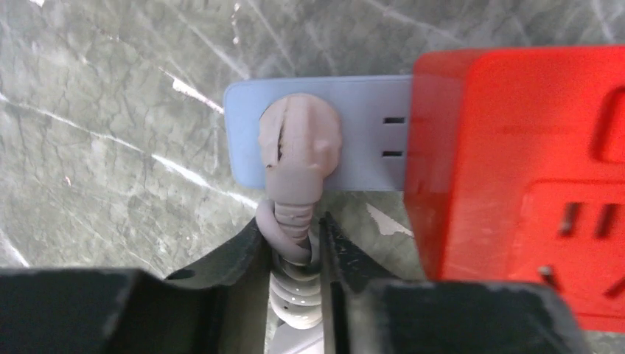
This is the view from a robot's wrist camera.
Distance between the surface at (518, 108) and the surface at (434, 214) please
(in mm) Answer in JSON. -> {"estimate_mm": 34}
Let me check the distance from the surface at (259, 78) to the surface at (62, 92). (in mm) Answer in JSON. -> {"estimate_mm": 102}
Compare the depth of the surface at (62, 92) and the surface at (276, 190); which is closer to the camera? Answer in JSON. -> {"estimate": "surface at (276, 190)"}
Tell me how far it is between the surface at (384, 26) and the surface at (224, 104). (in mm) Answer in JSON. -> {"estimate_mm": 76}
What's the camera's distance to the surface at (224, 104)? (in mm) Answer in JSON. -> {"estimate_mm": 142}
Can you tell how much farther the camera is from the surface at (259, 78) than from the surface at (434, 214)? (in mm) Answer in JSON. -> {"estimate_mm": 57}
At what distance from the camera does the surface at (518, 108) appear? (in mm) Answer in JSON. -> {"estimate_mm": 64}
